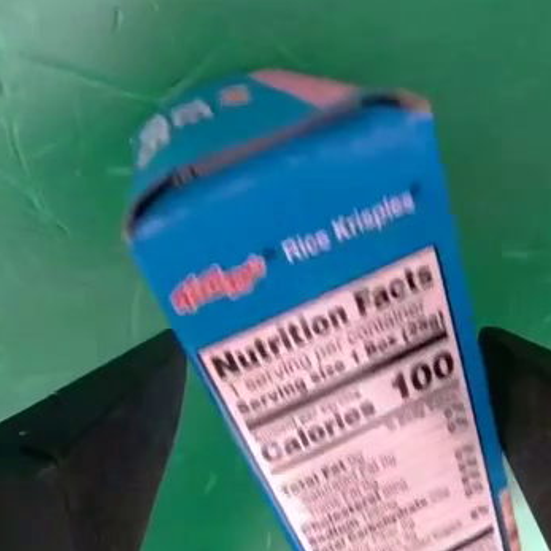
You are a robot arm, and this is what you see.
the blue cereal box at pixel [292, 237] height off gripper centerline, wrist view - 3.5 cm up.
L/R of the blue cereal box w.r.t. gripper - Left.
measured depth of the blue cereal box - 7.1 cm.
